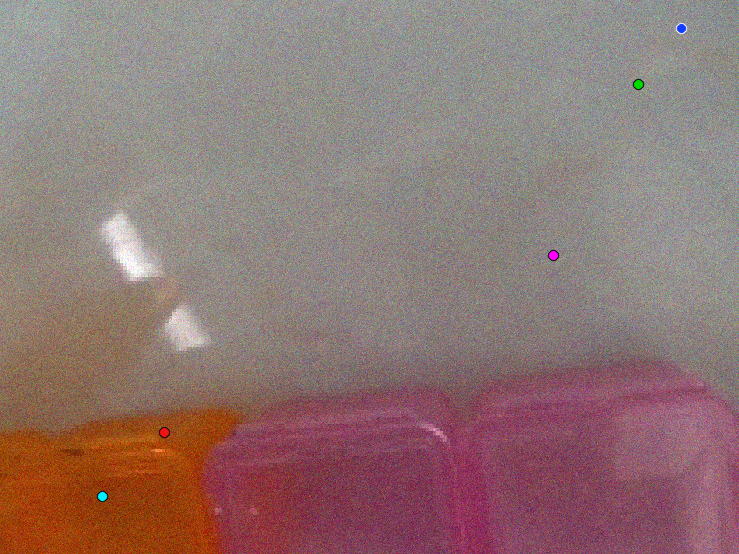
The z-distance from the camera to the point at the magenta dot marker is 3.8 in.
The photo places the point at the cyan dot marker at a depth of 3.4 in.
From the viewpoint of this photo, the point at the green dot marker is 3.7 in away.
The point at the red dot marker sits 3.6 in from the camera.
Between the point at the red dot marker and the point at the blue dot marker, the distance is 3.1 in.
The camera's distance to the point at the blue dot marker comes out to 3.7 in.
